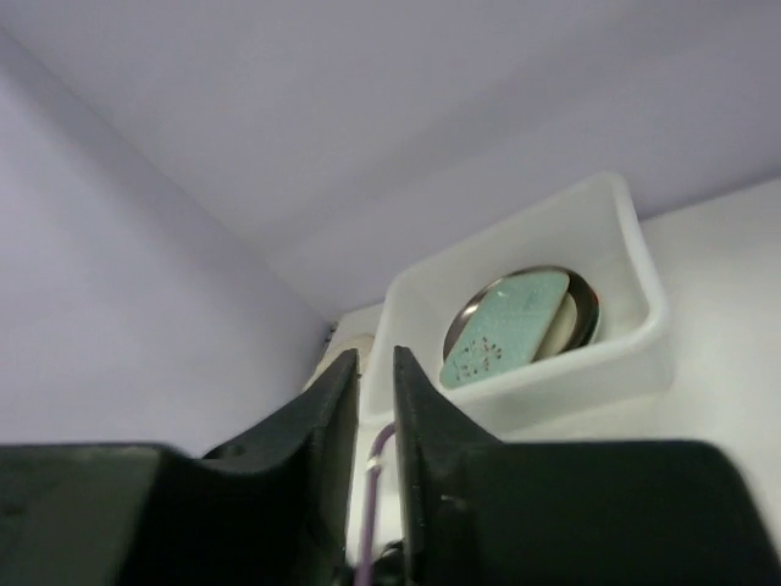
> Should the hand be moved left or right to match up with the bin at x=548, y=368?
right
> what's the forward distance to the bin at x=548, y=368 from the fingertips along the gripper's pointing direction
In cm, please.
16.9
